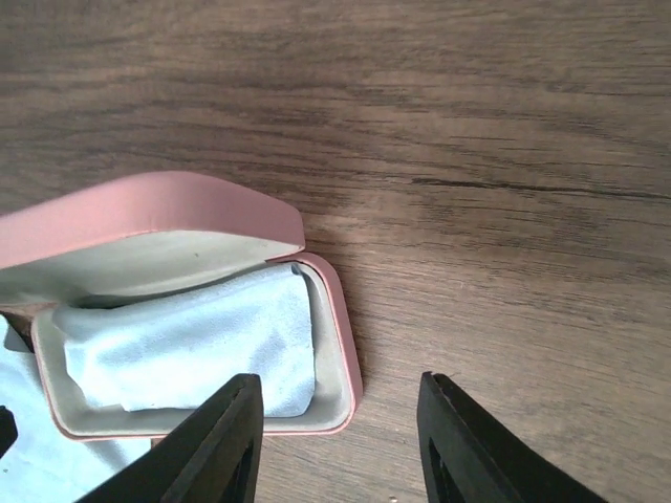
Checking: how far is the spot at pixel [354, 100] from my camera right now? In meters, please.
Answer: 0.150 m
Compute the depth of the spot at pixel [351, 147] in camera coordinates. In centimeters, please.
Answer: 15.3 cm
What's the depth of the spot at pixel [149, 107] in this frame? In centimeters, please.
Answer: 18.1 cm
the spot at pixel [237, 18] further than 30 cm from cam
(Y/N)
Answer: N
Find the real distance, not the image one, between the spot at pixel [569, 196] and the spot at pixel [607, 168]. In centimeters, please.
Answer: 1.3 cm
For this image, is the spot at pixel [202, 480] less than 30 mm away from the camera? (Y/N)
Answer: N
